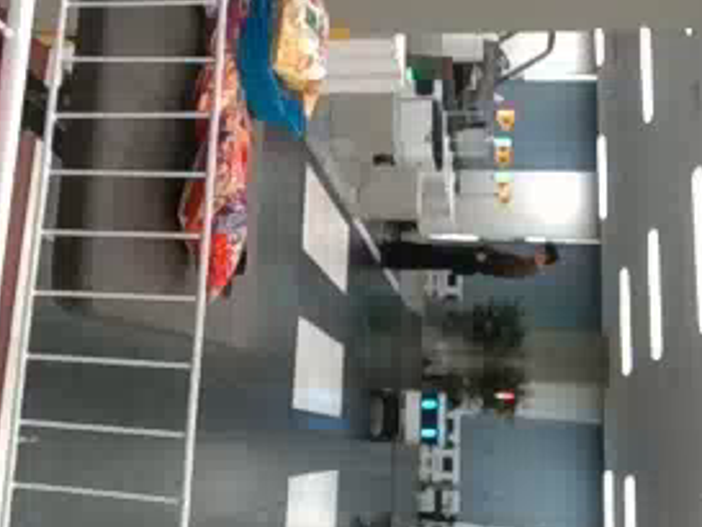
Operator: am i right that the spot at [255, 374] is further from camera than the spot at [338, 209]
[A] No
[B] Yes
Robot: A
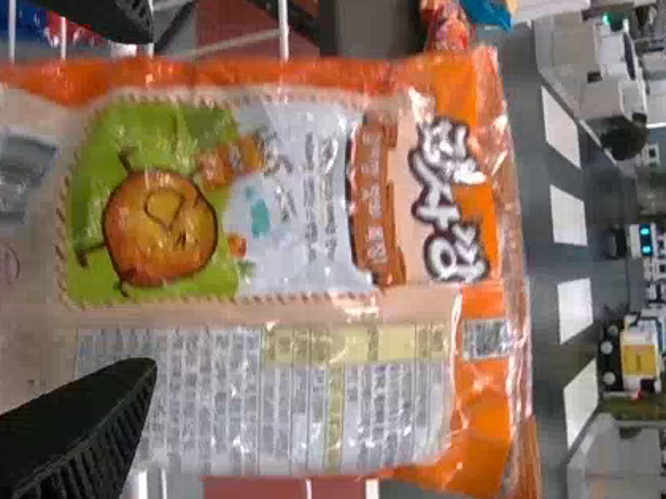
Operator: am i right that the spot at [132, 140] is further from camera than the spot at [577, 413]
[A] No
[B] Yes
Robot: A
